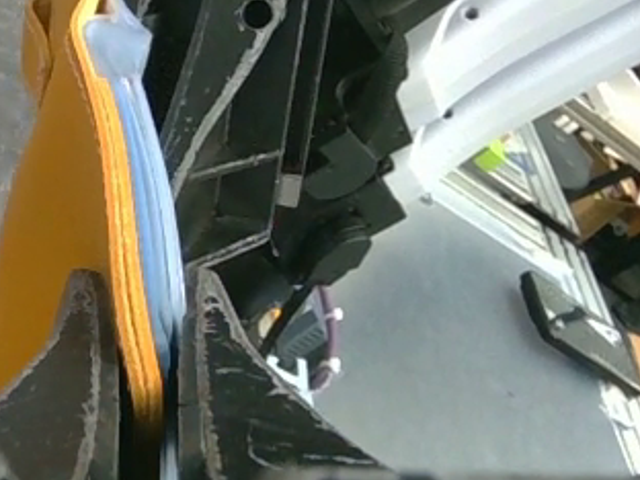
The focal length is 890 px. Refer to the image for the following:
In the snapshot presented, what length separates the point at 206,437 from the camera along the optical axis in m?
0.080

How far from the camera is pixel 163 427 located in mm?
83

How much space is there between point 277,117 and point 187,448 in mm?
173

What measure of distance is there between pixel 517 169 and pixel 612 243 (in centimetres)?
260.9

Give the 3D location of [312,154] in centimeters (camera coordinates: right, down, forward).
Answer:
(-0.4, -3.6, 37.1)

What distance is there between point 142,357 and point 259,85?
14.9 cm

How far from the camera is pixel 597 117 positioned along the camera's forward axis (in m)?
1.420

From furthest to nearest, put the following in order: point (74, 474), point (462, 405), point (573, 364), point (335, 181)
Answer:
1. point (573, 364)
2. point (462, 405)
3. point (335, 181)
4. point (74, 474)

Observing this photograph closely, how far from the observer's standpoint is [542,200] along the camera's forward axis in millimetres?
1089

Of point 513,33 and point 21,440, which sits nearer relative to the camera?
point 21,440

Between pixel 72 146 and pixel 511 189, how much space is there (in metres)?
0.934

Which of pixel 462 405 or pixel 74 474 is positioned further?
pixel 462 405

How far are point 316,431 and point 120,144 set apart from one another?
0.056m

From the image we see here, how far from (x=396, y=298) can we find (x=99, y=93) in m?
0.597

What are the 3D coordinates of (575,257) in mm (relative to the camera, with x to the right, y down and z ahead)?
(276, 17, 1052)

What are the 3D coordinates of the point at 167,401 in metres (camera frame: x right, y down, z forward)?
(-0.016, 0.016, 0.089)

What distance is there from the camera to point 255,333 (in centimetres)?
54.4

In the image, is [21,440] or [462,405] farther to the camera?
[462,405]

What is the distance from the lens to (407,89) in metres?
0.391

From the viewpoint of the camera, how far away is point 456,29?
0.384 metres

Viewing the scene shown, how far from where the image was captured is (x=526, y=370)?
79.9 centimetres

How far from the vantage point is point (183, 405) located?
90 mm

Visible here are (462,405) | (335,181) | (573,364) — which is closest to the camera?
(335,181)
